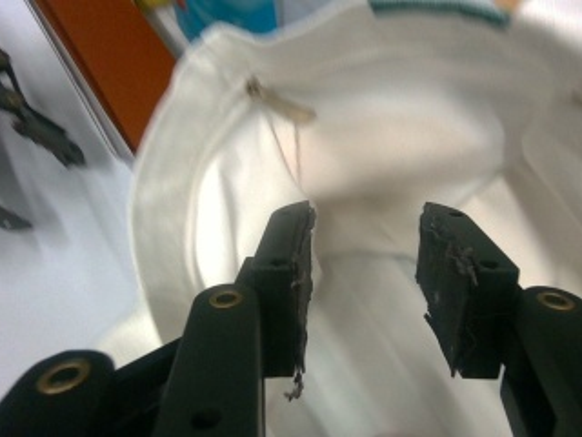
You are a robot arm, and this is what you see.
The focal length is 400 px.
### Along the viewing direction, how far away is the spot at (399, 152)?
About 18.2 cm.

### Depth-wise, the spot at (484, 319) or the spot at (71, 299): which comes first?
The spot at (484, 319).

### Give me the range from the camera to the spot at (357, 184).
About 19.0 cm.

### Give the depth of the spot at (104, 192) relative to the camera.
About 27.0 cm.

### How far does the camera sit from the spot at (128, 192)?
About 27.0 cm.

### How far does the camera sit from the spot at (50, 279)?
About 24.7 cm.

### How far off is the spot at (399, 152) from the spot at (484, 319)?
About 12.0 cm.

